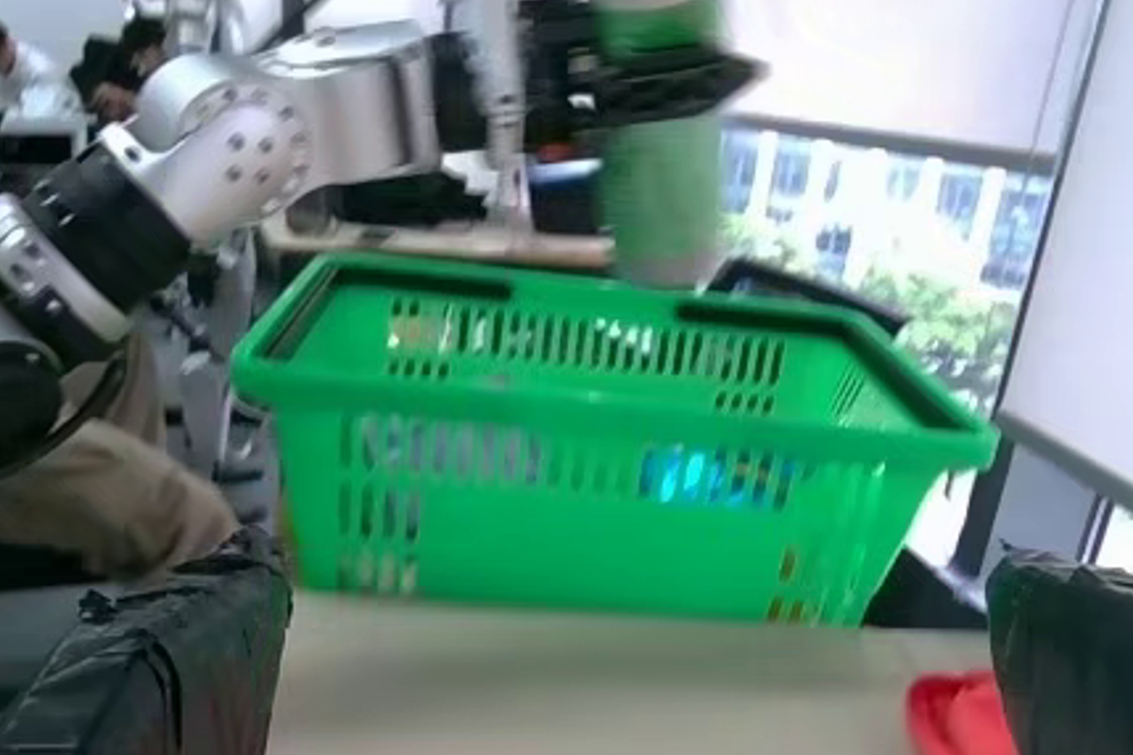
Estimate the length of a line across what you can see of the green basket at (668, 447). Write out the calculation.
Physical size ~ 35.6 cm
Opposite edges: (267, 412), (953, 472)
Size in pixels = sqrt((953 - 267)**2 + (472 - 412)**2) = 689 px
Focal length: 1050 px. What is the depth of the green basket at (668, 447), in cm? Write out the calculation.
Depth = focal length * physical size / size in pixels = 1050 * 35.6 / 689 = 54.3 cm
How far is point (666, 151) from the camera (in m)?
0.396
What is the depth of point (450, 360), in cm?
80.6
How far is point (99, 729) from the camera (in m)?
0.064
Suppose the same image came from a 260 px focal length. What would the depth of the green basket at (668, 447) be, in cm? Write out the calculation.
Depth = focal length * physical size / size in pixels = 260 * 35.6 / 689 = 13.4 cm
